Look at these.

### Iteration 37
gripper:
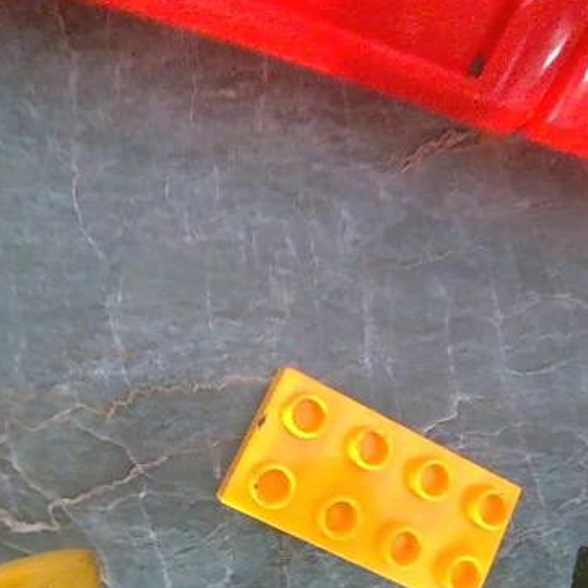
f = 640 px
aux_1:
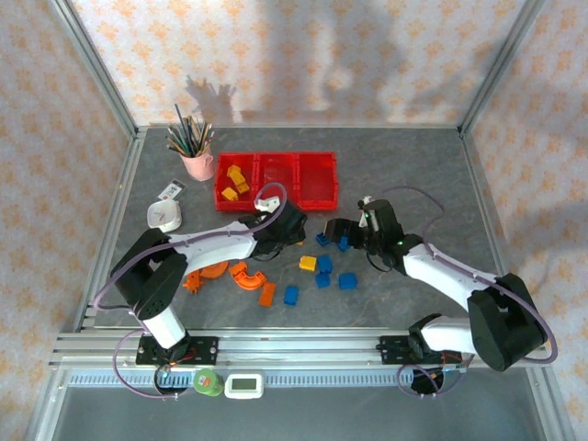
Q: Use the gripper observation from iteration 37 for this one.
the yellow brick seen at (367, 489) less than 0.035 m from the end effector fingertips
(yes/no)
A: no

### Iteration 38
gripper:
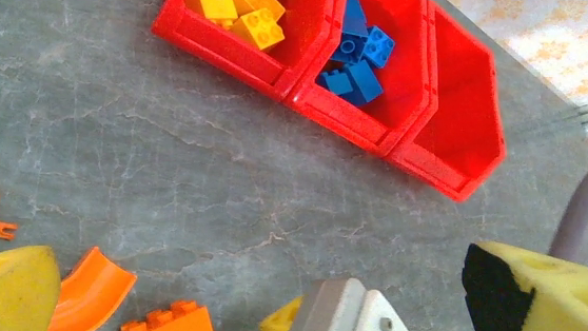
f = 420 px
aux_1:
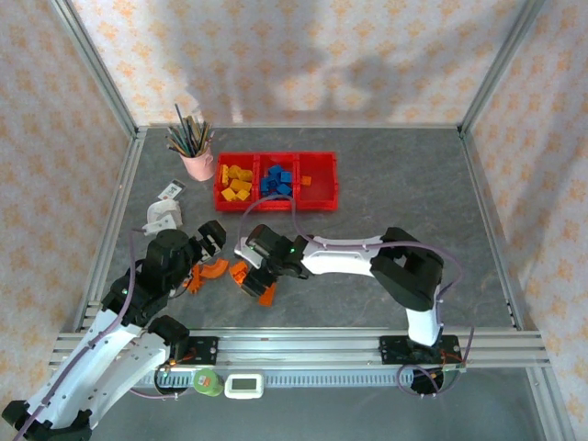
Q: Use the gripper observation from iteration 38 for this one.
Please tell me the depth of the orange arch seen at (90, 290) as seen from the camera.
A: 0.232 m
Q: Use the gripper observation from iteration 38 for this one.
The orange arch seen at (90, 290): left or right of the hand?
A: left
